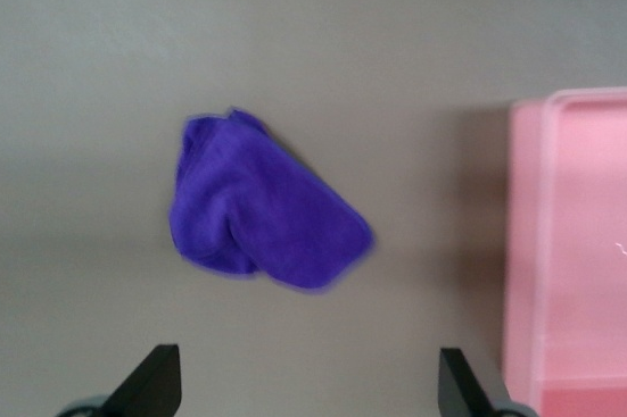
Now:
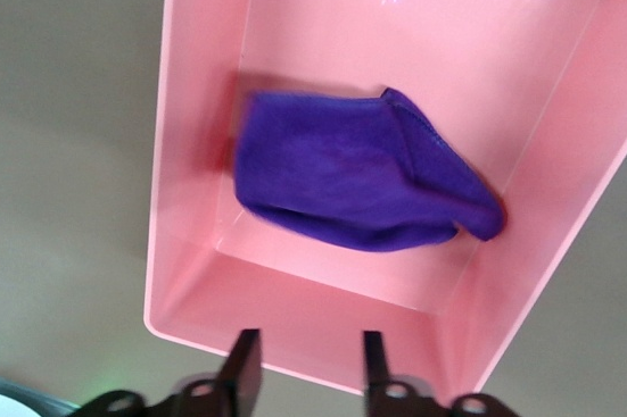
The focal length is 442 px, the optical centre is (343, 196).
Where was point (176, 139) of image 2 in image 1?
[537, 307]
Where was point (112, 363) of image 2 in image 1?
out of view
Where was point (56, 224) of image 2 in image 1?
[369, 412]
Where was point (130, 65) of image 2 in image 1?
[427, 265]
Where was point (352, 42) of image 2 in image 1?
[591, 197]
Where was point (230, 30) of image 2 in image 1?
[519, 218]
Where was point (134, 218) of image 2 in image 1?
[437, 384]
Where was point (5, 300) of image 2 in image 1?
out of view
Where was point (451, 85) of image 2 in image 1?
out of view
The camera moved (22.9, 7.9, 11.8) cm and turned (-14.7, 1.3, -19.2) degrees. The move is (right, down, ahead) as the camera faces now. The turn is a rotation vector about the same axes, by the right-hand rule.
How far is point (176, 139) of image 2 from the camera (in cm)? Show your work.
In image 1: (537, 307)
Lens distortion: small
Without the rotation = (537, 307) rotated by (14.7, -1.3, 19.2) degrees = (490, 245)
Parallax in x = 490 - 176 = 314 px
Pixels from centre = 490 - 343 = 147 px
Depth = (focal length * move right - pixels from centre * move ahead) / parallax = (442 * 22.9 - 147 * 11.8) / 314 = (10121.8 - 1734.6) / 314 = 8387.2 / 314 = 26.7 cm
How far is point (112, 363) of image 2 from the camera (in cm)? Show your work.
In image 1: out of view, so can't triangulate
Depth ~ 49.4 cm
